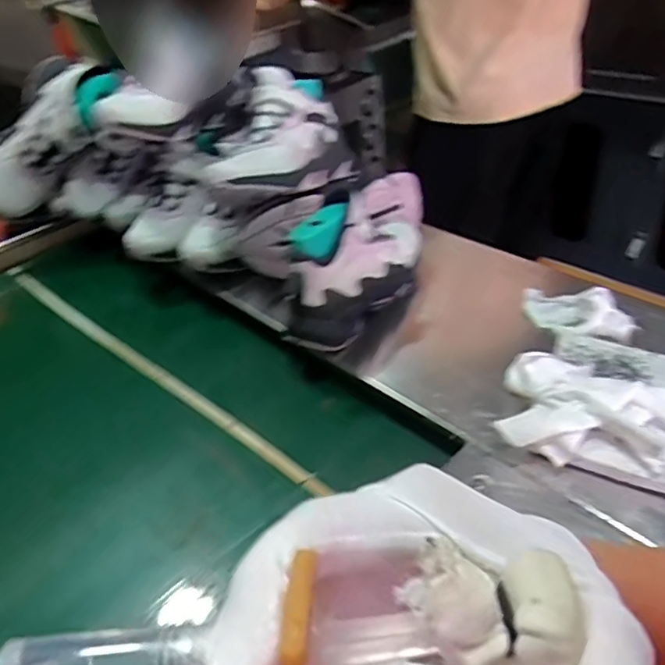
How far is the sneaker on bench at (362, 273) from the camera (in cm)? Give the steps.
Endpoints: (336, 190), (336, 352)
Physical size ≈ 19.0 cm
Size in the image = 352 - 190 = 162 px
Focal length ≈ 580 px
Depth = focal length · physical size / size in the image = 580 · 19.0 / 162 = 68.0 cm
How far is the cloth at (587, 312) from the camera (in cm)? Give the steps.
Endpoints: (523, 305), (634, 320)
Physical size ≈ 12.1 cm
Size in the image = √((634 - 523)² + (320 - 305)²) = 112 px
Depth = focal length · physical size / size in the image = 580 · 12.1 / 112 = 62.7 cm
